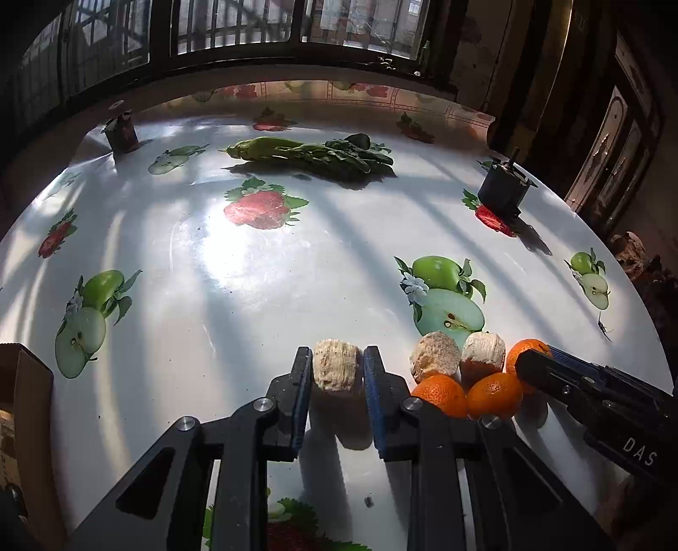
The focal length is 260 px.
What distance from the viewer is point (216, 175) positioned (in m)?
0.243

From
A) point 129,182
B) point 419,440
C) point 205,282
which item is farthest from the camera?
point 129,182

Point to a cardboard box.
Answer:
[26, 402]

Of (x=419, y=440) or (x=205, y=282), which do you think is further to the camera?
(x=205, y=282)

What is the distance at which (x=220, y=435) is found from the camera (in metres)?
0.066

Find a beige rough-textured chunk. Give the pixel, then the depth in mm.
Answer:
(335, 371), 108 mm

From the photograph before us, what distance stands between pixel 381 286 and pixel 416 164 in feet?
0.795

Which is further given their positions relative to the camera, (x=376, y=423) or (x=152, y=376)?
(x=152, y=376)

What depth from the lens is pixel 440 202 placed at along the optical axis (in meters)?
0.264

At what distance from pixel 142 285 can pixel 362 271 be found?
158mm

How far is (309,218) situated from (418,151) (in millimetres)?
271

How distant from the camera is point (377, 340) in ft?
0.482

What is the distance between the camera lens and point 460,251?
0.213 m

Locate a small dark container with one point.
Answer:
[120, 133]

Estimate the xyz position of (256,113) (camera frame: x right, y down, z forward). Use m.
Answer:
(-0.147, -0.308, 0.377)

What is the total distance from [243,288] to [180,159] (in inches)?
9.96

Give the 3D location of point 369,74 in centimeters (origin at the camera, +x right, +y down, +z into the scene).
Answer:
(13.1, -87.5, 81.4)

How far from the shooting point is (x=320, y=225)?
0.205 metres

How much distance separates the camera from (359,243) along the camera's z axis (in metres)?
0.197

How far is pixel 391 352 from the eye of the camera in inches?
5.63
